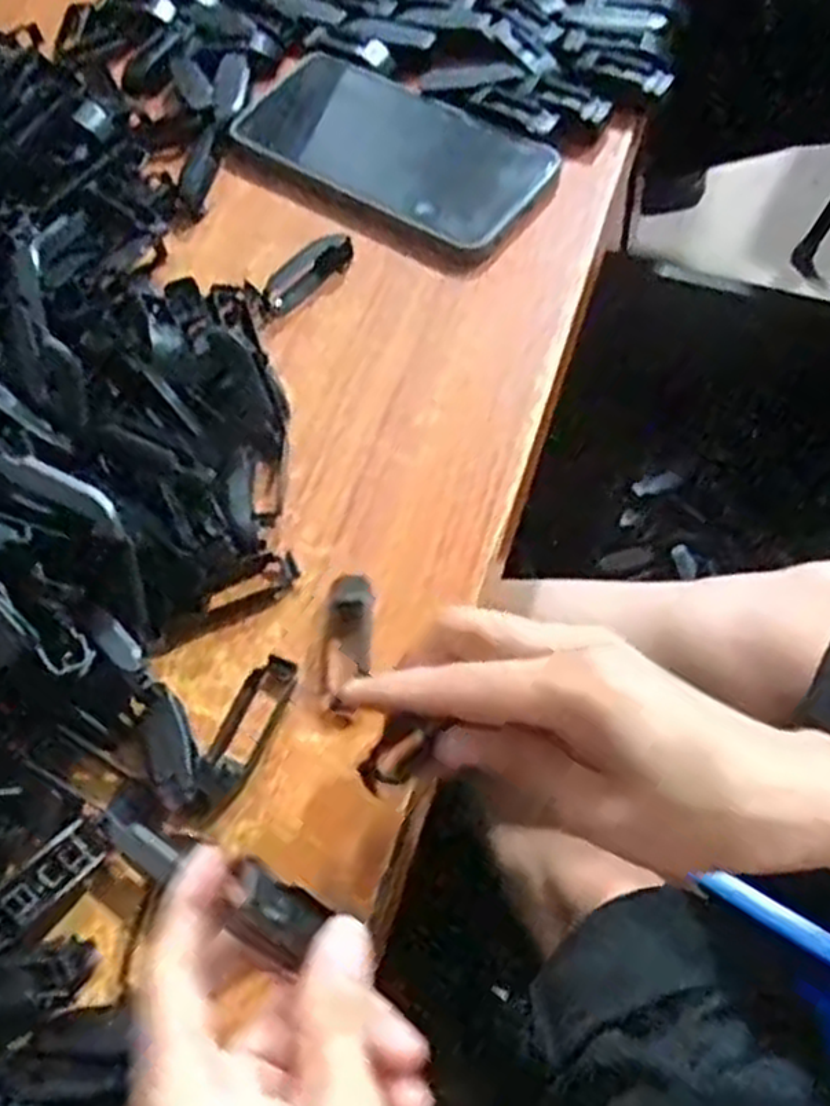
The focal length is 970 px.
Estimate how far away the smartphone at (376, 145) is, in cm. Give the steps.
Edges: (265, 95), (526, 214)
Physical size across the line of sight ≈ 14.5 cm
Size in pixels = √((526 - 265)² + (214 - 95)²) = 287 px
Distance from the camera = focal length · physical size / size in pixels = 970 · 14.5 / 287 = 49.0 cm
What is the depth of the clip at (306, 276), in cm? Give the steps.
Edges: (263, 305), (351, 238)
Physical size across the line of sight ≈ 5.3 cm
Size in pixels = √((351 - 263)² + (305 - 238)²) = 111 px
Distance from the camera = focal length · physical size / size in pixels = 970 · 5.3 / 111 = 46.3 cm
